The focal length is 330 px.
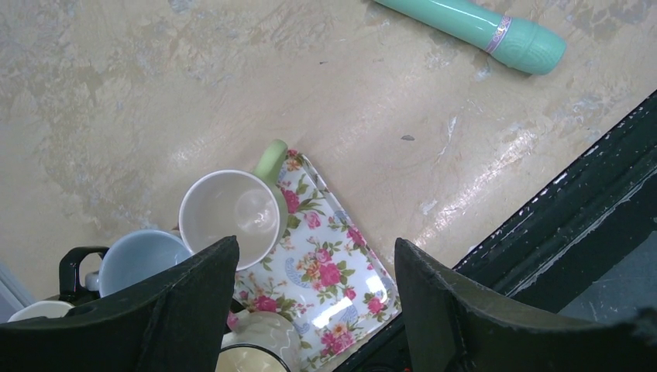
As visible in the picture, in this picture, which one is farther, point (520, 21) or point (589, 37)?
point (589, 37)

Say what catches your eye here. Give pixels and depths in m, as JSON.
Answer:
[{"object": "pale blue mug", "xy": [139, 260], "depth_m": 0.280}, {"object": "white-and-green mug", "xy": [230, 211], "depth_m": 0.280}, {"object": "floral tray", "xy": [341, 271], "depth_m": 0.363}]

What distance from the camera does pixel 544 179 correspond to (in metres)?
0.365

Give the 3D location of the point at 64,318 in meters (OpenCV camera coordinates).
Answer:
(-0.052, 0.025, 0.063)

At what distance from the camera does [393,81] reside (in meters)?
0.364

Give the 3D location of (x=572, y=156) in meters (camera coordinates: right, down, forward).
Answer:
(0.264, -0.036, 0.365)

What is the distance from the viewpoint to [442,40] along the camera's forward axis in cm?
36.3

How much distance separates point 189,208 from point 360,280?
0.636 ft

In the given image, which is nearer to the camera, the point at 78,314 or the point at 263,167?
the point at 78,314

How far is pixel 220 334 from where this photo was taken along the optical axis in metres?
0.122

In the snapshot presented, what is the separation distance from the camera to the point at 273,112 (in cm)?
36.5

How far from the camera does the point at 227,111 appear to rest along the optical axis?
14.39 inches

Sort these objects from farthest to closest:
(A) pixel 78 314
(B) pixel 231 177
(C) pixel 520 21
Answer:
1. (C) pixel 520 21
2. (B) pixel 231 177
3. (A) pixel 78 314

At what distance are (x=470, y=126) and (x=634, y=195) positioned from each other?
0.192 metres

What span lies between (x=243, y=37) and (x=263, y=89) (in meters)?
0.061

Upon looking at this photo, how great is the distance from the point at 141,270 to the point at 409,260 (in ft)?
0.838

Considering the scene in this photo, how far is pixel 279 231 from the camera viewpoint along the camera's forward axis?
0.264 metres

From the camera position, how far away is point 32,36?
36.5 centimetres
